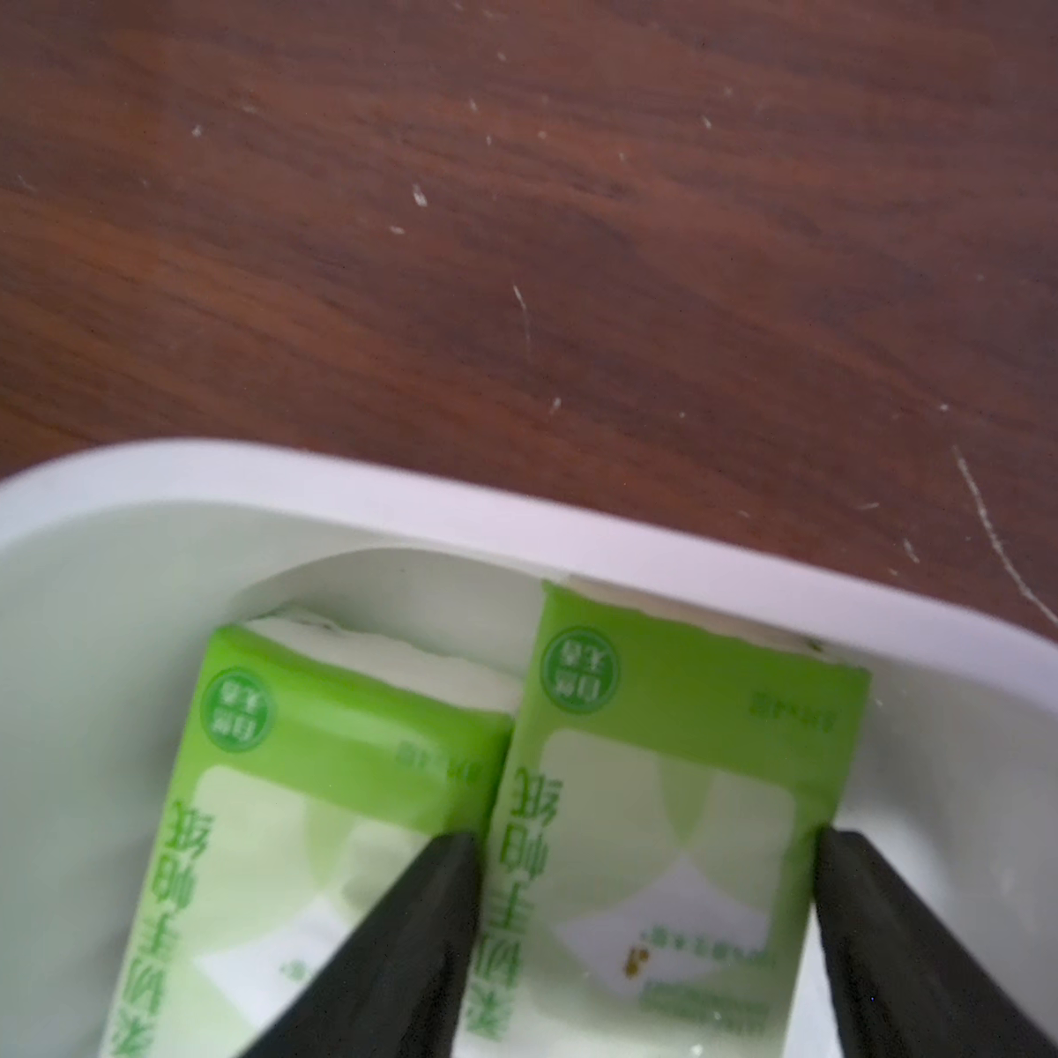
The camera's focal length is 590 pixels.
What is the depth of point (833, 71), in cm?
12.3
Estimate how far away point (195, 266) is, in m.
0.130
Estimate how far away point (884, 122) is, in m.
0.123
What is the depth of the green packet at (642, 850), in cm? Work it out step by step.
True span ≈ 4.9 cm
Endpoints: (494, 816), (810, 890)
Apparent span = sqrt((810 - 494)^2 + (890 - 816)^2) = 325 px
Distance = focal length * true span / apparent span = 590 * 4.9 / 325 = 8.9 cm
